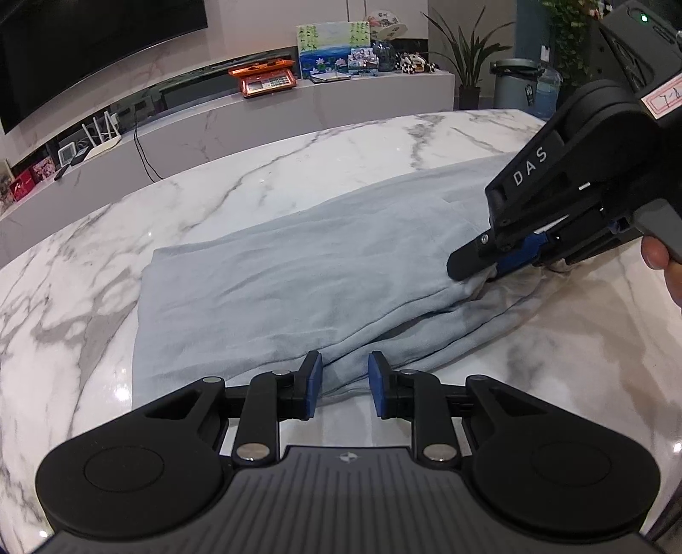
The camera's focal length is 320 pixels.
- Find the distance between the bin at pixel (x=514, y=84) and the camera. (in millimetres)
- Roughly 1268 millimetres from the viewpoint.
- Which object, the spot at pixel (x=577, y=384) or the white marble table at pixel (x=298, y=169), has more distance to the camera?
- The white marble table at pixel (x=298, y=169) is farther.
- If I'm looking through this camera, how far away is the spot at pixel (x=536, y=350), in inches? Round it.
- Its depth is about 7 inches.
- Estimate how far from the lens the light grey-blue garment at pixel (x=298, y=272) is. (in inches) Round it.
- About 8 inches from the camera.
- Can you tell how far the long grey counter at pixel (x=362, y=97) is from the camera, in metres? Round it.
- Looks like 1.32 metres.
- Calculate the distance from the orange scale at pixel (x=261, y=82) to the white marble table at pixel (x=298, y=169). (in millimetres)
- It comes to 1118 millimetres.
